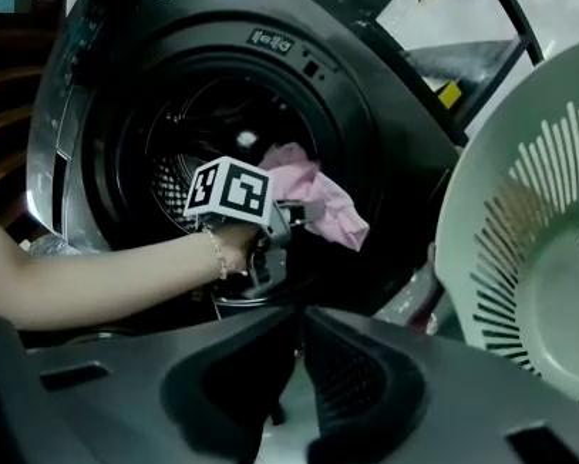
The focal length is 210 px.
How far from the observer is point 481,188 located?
6.55 inches

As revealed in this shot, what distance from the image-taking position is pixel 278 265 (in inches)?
11.04

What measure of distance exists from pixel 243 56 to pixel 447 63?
32.17 inches

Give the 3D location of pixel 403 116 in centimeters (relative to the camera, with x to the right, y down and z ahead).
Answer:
(18.3, -18.3, 28.4)

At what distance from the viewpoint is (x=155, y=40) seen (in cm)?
19.2

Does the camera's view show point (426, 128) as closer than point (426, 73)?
Yes

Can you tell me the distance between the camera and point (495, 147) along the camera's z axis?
14.9 cm

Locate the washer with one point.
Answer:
(117,34)

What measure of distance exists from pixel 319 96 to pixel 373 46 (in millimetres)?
252

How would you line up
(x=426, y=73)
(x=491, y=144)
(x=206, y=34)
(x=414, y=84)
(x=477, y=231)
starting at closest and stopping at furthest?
(x=491, y=144) < (x=477, y=231) < (x=206, y=34) < (x=414, y=84) < (x=426, y=73)

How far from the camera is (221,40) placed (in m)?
0.208

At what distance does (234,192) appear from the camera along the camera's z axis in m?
0.222

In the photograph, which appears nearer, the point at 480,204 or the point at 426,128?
the point at 480,204

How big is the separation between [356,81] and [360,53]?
0.144ft

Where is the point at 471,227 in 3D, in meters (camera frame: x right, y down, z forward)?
(0.180, 0.000, 0.172)

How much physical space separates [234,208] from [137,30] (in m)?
0.276

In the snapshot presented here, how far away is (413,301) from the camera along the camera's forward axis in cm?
44.7

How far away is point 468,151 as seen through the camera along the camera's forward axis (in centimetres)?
15.1
